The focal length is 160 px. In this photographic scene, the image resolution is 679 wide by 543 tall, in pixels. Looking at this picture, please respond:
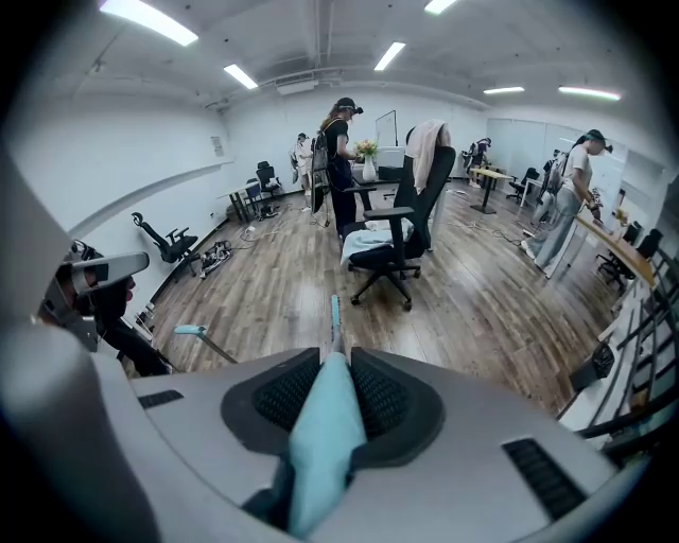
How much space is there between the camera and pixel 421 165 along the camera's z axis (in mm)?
732

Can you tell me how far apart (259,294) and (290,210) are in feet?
7.869

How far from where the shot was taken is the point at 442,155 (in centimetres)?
62.1

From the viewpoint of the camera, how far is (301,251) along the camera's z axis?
6.216 ft

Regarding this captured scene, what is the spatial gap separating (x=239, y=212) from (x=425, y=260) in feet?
12.742

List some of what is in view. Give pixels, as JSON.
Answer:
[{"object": "dustpan handle", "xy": [192, 332]}]

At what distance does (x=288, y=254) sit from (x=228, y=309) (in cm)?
92.2

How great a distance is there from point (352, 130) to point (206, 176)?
3775mm

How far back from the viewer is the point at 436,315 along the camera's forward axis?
101.4 centimetres

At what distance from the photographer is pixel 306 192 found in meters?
4.050

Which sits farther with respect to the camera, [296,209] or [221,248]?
[296,209]

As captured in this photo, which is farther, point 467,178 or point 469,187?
point 467,178

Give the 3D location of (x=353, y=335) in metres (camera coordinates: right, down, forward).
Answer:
(0.105, 0.445, 1.009)

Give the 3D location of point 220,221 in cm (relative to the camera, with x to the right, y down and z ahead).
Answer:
(-281.1, -113.5, 323.5)

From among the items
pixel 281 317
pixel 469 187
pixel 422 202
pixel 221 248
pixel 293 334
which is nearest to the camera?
pixel 422 202

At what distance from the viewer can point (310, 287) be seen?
1.414 m

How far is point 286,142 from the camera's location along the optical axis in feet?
11.768

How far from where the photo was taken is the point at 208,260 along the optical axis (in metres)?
1.864
